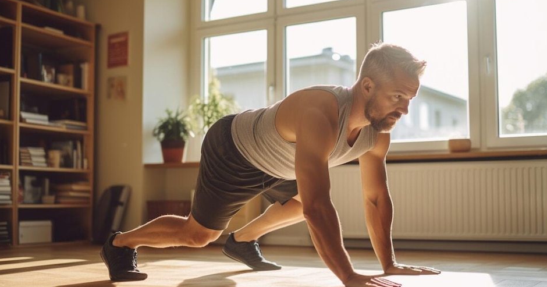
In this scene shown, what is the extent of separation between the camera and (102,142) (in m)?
5.56

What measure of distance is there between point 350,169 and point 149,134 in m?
1.76

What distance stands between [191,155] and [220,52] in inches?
37.3

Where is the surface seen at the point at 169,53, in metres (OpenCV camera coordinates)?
(-0.90, -0.78, 5.57)

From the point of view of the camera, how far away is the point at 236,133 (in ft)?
7.52

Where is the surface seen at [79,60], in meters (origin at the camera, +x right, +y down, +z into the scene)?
(-1.71, -0.73, 5.68)

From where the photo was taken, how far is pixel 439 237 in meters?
4.35

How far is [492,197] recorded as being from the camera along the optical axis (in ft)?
13.7

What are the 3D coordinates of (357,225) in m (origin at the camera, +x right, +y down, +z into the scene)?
(0.61, 0.59, 4.64)

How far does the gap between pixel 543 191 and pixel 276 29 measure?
247 cm

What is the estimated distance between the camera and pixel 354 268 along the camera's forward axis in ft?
10.1

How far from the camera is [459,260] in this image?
3.49 m

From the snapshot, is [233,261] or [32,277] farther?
[233,261]

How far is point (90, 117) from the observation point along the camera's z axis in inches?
217

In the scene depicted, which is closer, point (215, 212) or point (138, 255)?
point (215, 212)

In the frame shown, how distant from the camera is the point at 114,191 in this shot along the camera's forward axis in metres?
5.35

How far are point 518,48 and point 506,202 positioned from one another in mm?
1083

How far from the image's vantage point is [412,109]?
4.78 m

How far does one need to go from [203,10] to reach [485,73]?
8.54 ft

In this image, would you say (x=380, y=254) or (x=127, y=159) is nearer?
(x=380, y=254)

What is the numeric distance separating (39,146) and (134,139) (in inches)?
32.6

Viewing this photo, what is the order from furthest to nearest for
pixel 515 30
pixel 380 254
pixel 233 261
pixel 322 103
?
1. pixel 515 30
2. pixel 233 261
3. pixel 380 254
4. pixel 322 103

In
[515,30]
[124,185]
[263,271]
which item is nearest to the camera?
[263,271]
